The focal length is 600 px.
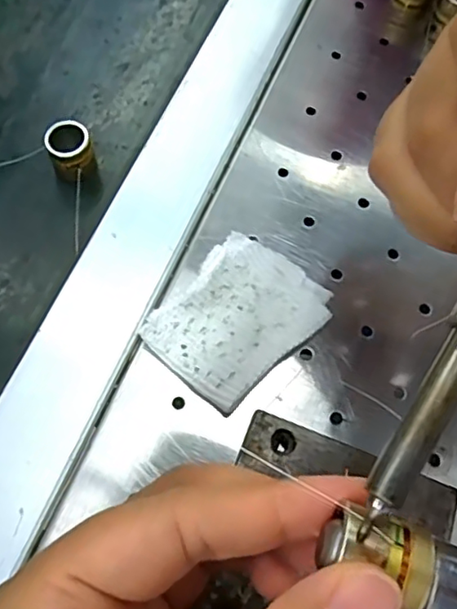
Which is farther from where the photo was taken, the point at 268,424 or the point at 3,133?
the point at 3,133

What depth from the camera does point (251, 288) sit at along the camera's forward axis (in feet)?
0.806

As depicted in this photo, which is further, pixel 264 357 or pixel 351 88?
pixel 351 88

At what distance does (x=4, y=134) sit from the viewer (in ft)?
0.912

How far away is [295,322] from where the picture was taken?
0.786ft

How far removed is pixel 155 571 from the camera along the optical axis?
135mm

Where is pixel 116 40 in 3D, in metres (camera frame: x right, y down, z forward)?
(-0.058, -0.137, 0.303)

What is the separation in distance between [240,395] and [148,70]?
172 millimetres

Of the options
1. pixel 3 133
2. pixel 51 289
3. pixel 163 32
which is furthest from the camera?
pixel 163 32

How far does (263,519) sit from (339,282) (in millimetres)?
137

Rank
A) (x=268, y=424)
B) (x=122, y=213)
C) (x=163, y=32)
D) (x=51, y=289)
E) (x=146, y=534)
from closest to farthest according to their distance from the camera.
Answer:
(x=146, y=534) < (x=268, y=424) < (x=51, y=289) < (x=163, y=32) < (x=122, y=213)

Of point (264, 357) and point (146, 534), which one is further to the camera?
point (264, 357)

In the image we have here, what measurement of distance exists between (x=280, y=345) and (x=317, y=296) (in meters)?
0.025

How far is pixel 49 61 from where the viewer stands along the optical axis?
296 mm

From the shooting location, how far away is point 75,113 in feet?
0.919

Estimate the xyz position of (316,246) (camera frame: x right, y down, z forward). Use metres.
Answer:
(0.038, -0.026, 0.264)

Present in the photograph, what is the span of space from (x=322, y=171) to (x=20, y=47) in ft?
0.551

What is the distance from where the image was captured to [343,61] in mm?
299

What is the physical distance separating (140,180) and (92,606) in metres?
0.327

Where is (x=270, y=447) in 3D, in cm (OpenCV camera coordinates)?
(1.5, 5.1, 21.7)

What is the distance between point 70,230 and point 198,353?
8.0 centimetres

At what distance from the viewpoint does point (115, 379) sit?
0.234 metres

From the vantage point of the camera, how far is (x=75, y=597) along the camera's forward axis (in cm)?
12.8
